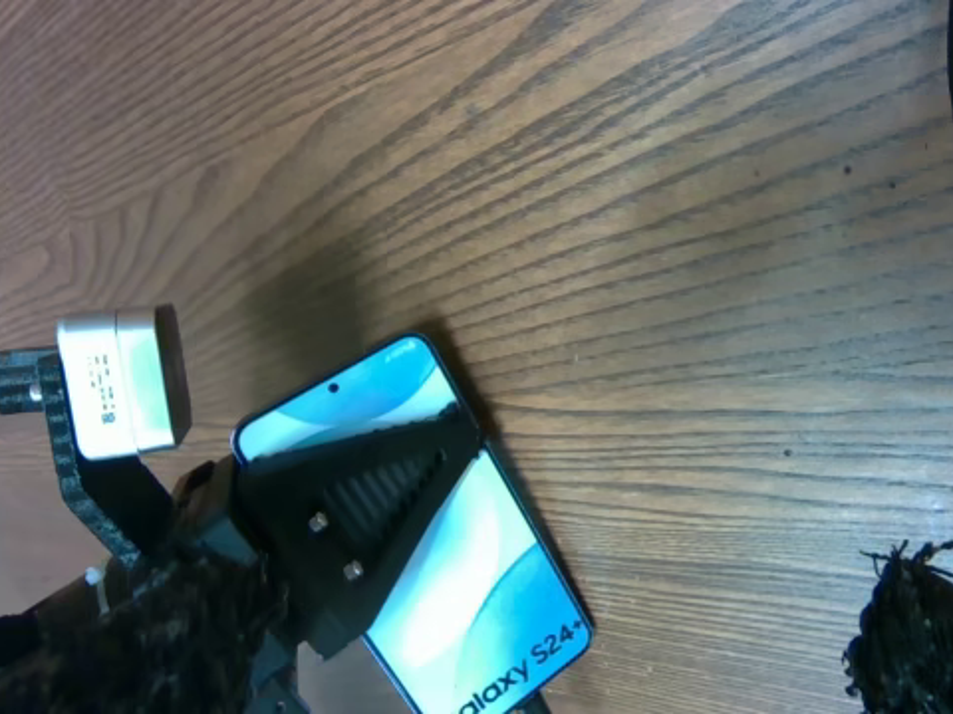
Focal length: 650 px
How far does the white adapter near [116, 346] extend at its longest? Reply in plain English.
The physical length of the white adapter near [116, 346] comes to roughly 4.0 centimetres.
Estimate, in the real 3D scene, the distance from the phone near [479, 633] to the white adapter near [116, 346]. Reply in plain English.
The actual distance between the phone near [479, 633] and the white adapter near [116, 346] is close to 16.3 centimetres.
